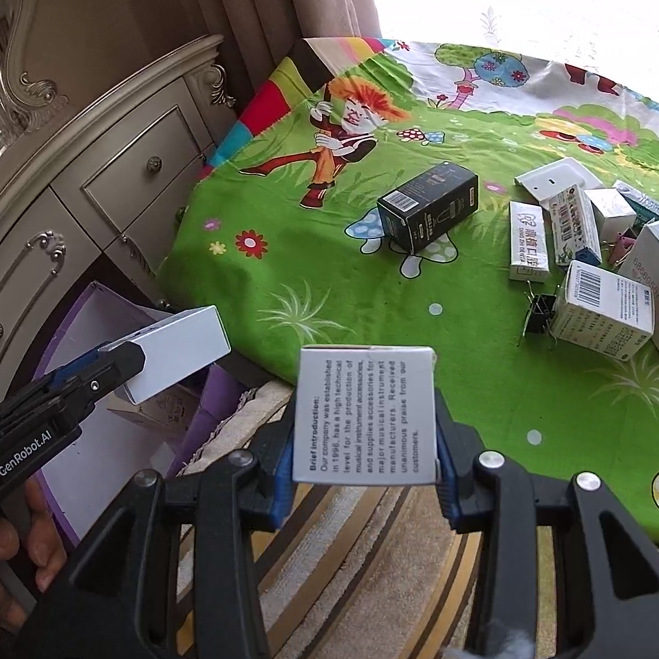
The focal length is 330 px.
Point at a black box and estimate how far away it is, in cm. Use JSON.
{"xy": [427, 207], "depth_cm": 24.2}
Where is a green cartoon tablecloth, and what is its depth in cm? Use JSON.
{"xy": [335, 297], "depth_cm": 25.5}
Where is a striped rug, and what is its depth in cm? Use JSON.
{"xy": [362, 514], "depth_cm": 13.6}
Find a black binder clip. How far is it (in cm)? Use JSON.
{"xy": [538, 318], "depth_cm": 20.0}
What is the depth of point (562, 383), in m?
0.189
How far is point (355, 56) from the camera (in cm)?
41.6
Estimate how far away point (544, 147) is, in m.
0.346
